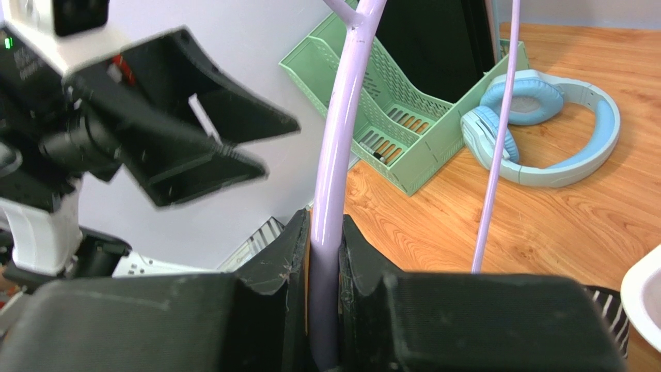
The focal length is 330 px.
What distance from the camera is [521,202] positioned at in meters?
0.506

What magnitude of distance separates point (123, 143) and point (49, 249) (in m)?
0.298

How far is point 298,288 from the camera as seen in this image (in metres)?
0.081

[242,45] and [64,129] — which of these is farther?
[242,45]

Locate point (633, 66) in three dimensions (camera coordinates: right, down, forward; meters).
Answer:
(0.493, -0.189, 0.529)

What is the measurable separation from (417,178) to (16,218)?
569 millimetres

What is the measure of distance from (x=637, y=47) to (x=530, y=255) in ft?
1.340

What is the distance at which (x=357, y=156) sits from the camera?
2.667 feet

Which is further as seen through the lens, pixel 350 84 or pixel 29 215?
pixel 29 215

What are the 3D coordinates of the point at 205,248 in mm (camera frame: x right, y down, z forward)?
(-297, 157, 817)

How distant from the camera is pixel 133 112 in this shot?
0.637 feet

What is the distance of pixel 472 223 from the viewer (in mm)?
531

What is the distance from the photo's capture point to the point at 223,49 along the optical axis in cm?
63.9

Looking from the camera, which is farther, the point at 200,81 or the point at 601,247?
the point at 601,247

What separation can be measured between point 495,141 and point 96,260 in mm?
605

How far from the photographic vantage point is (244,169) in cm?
21.1

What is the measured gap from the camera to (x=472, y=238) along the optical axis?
0.516m

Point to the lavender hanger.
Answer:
(334, 179)
